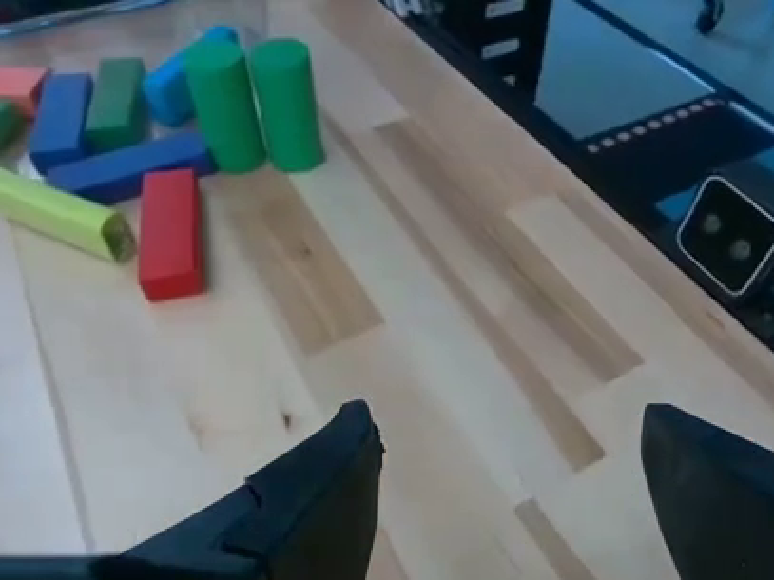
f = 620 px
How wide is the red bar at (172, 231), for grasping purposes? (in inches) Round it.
1 in

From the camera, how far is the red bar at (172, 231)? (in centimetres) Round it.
It's about 28 cm away.

